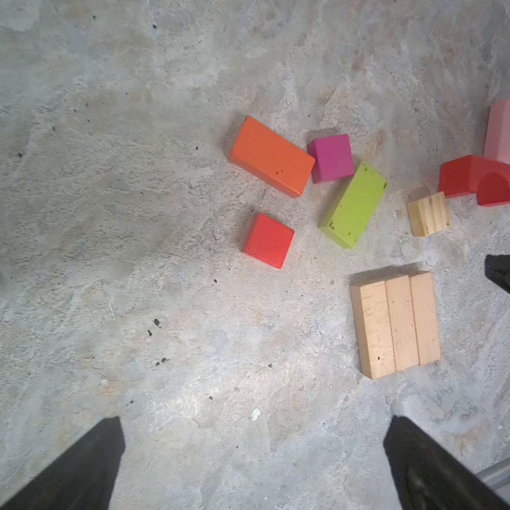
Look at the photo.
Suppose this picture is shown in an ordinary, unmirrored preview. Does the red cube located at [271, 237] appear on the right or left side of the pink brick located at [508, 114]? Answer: left
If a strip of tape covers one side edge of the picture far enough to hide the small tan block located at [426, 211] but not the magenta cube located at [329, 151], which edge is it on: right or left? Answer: right
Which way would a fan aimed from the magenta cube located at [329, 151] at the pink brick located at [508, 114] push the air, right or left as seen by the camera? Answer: right
